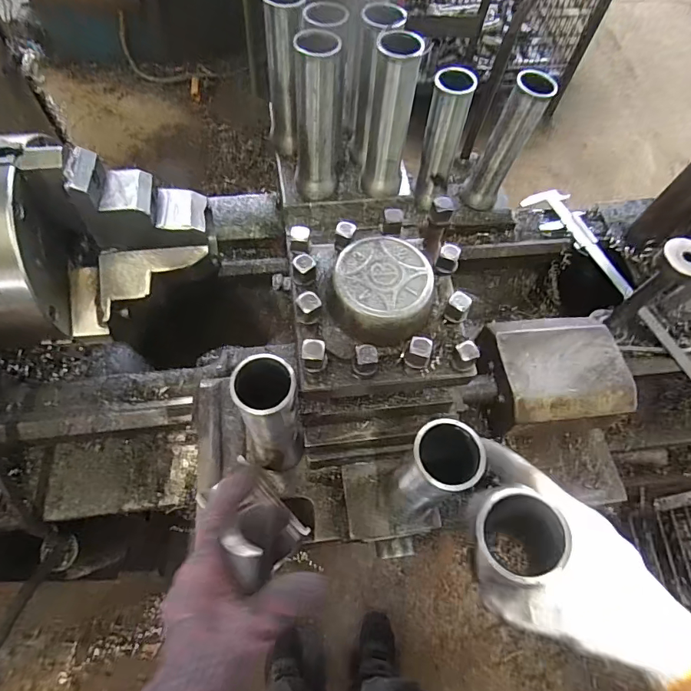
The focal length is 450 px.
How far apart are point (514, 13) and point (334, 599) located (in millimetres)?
2319

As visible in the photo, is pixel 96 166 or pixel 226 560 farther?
pixel 96 166

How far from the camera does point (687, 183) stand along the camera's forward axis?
596 mm

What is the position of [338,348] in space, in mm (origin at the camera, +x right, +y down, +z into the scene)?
(-6, 3, 375)

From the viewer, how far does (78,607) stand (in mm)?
1166

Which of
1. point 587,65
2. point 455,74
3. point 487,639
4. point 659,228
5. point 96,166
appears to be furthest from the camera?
point 587,65

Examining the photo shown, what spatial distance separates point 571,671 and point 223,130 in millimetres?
2200

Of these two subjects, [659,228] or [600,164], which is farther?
[600,164]

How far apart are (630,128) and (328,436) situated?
7.752 ft

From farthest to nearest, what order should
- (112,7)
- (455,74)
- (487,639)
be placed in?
1. (112,7)
2. (487,639)
3. (455,74)

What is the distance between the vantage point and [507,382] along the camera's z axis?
46.8 cm

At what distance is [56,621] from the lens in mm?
1148

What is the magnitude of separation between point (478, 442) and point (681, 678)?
6.92 inches

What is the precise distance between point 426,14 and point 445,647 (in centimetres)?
225.7

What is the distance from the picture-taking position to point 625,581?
307mm

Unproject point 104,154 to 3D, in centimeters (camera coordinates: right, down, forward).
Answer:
(-99.1, -78.6, 185.1)

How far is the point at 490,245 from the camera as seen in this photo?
69.8cm

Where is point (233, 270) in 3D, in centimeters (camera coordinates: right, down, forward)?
(-16.4, -10.9, 65.6)

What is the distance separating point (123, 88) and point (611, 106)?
2.267 metres

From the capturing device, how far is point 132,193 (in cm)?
43.0

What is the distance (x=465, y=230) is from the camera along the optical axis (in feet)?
2.299

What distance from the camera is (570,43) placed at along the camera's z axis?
1.863 metres

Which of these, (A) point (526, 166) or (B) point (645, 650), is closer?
(B) point (645, 650)
